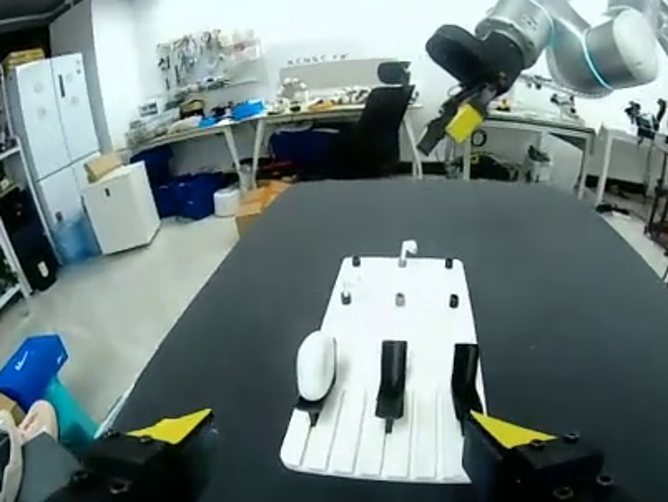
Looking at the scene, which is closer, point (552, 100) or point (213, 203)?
point (552, 100)

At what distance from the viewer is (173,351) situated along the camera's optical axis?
1.169ft

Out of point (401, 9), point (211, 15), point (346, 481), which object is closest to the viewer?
point (346, 481)

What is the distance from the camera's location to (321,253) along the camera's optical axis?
512 millimetres

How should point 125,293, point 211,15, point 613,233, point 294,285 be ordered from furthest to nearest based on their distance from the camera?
point 211,15
point 125,293
point 613,233
point 294,285

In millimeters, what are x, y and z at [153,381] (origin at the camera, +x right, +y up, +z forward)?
(-192, -133, 317)

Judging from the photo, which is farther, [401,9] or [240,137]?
[240,137]

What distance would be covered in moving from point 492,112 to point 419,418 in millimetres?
2383

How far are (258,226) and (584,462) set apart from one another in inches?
24.12

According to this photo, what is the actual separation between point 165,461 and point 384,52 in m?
3.21

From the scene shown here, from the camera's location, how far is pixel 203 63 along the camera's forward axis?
297.1 centimetres

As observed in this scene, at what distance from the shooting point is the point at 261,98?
10.054ft

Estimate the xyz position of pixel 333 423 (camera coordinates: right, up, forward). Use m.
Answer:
(-0.001, -0.135, 0.254)

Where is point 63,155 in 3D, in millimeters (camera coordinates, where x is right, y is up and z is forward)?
(-2415, 931, 2382)

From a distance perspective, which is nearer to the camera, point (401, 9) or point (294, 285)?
point (294, 285)

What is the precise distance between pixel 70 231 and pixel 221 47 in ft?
7.11

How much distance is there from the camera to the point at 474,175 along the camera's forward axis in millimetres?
2667

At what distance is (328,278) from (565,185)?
3.12 m

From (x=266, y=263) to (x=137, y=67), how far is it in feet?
12.73

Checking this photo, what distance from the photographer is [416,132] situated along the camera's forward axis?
2.97m

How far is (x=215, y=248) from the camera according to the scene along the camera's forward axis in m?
2.30

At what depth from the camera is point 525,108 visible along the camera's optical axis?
2255mm

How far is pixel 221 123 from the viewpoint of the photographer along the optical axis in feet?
8.72
